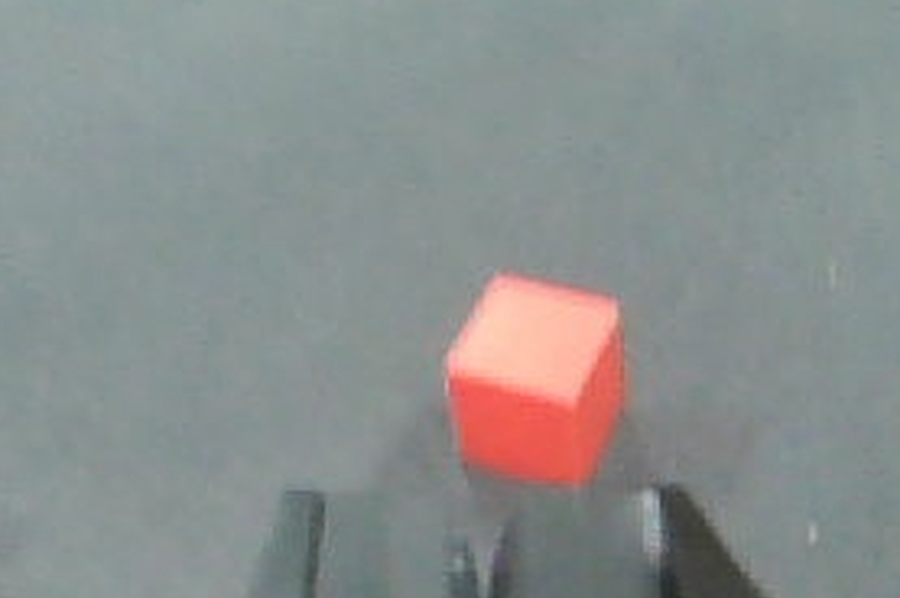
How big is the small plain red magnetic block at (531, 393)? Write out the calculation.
True size ≈ 5.0 cm
Edge pixels: (512, 476), (557, 286)
Apparent size = √((557 − 512)² + (476 − 286)²) = 195 px
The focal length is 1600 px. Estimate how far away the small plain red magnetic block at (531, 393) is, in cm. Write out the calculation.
Depth = focal length × true size / apparent size = 1600 × 5.0 / 195 = 41.0 cm
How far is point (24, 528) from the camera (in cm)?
41.4
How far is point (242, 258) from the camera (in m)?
0.49
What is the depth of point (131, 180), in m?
0.52
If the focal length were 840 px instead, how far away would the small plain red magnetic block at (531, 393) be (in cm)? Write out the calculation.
Depth = focal length × true size / apparent size = 840 × 5.0 / 195 = 21.5 cm
